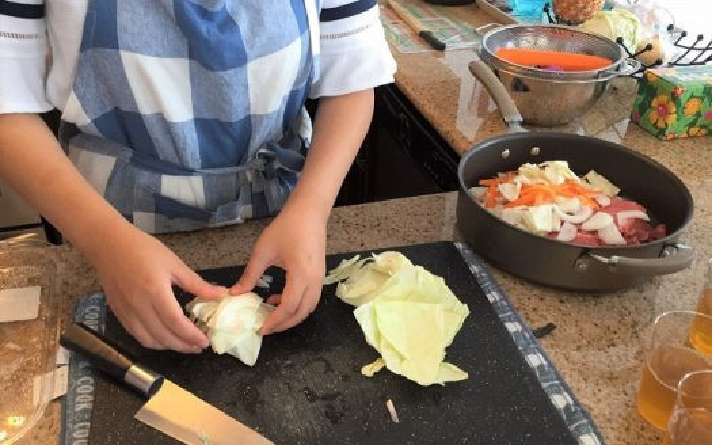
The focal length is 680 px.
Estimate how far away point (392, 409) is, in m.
0.656
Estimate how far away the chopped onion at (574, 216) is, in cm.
86.5
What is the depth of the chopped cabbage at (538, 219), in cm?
84.7
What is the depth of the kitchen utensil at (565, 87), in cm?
118.8
